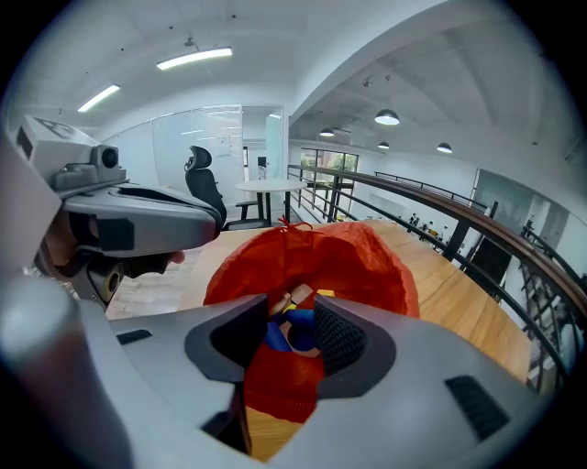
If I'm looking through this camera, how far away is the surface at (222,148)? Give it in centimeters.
approx. 260.5 centimeters
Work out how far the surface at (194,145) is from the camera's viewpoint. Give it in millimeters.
approx. 2397 millimeters
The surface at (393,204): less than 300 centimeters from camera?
no
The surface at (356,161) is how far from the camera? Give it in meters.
approx. 6.445 meters
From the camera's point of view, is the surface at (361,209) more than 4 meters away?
yes
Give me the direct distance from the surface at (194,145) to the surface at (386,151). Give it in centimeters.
approx. 806.4 centimeters
